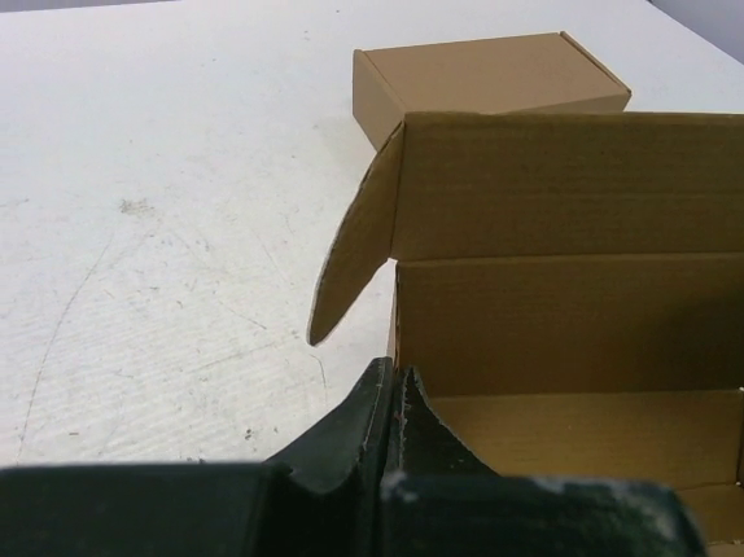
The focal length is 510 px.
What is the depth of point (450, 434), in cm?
9.2
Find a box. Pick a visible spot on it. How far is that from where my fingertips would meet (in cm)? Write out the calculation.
Where the fingertips would meet: pixel (394, 375), depth ≈ 14.9 cm
Box: pixel (534, 71), depth ≈ 36.7 cm
Ahead = object depth − fingertip depth = 36.7 − 14.9 = 21.8 cm
Right of the fingertips ≈ 9.4 cm
Down from the fingertips ≈ -19.5 cm
Straight-line distance = √(ahead² + right² + down²) = √(21.8² + 9.4² + (-19.5)²) = 30.7 cm
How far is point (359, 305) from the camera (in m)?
0.29
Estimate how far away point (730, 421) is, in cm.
24.6
